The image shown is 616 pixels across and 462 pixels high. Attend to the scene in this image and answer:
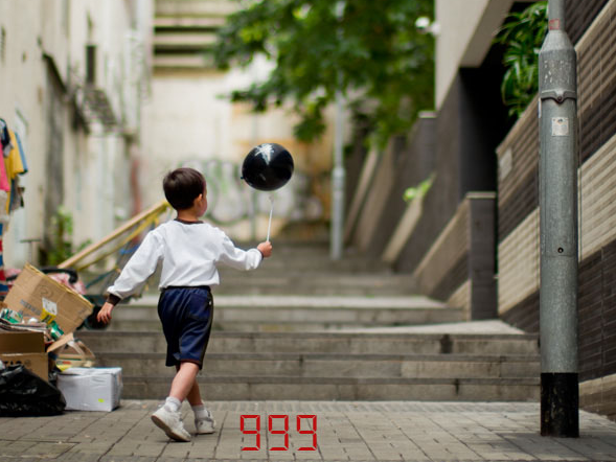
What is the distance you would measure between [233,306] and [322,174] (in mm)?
18344

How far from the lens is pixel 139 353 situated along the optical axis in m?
8.48

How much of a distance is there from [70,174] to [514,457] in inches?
481

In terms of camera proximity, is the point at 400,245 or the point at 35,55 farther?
the point at 400,245

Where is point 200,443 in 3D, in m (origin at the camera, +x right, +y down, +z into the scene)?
(-0.63, 1.24, 5.68)

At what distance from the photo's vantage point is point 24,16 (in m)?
12.1

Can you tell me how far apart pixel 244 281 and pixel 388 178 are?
617cm

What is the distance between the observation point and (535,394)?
816 centimetres

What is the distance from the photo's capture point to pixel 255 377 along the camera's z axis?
8083 millimetres

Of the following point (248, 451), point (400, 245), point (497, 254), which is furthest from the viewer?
point (400, 245)

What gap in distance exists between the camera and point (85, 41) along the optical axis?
58.4 feet

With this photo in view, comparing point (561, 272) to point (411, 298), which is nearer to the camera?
point (561, 272)

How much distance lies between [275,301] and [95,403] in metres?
5.74

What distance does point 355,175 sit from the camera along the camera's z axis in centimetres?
2612

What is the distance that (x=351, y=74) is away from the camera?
57.9ft

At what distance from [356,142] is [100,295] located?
1774 cm

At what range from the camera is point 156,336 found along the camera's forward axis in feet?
29.8

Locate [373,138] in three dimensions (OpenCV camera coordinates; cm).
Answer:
(148, -208, 2189)

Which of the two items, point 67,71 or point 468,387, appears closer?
point 468,387

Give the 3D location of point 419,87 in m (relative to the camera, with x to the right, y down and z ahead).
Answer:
(2.22, -2.86, 19.41)

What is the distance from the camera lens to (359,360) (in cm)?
861

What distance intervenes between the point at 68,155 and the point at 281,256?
524 cm

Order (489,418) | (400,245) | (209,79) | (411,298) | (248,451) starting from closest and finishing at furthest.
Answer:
1. (248,451)
2. (489,418)
3. (411,298)
4. (400,245)
5. (209,79)
